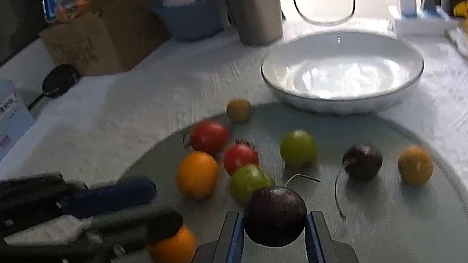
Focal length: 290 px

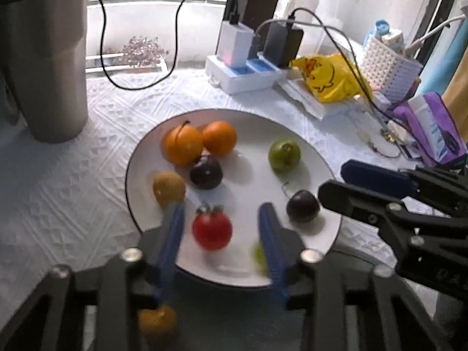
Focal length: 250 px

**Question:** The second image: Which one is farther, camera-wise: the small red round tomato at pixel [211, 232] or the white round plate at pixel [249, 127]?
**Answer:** the white round plate

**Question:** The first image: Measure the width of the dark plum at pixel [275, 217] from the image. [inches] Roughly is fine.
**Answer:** 1 inch

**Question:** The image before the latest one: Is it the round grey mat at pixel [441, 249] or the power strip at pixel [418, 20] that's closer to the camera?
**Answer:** the round grey mat

